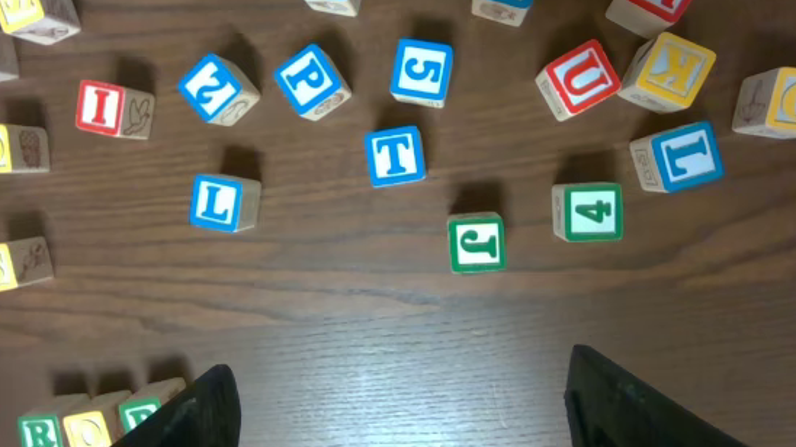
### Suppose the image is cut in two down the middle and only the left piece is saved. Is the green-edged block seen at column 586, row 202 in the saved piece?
no

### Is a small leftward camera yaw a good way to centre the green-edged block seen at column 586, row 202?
no

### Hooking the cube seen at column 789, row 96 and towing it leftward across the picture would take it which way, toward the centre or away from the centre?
toward the centre

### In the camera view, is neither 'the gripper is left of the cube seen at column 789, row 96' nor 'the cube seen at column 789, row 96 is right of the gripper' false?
yes

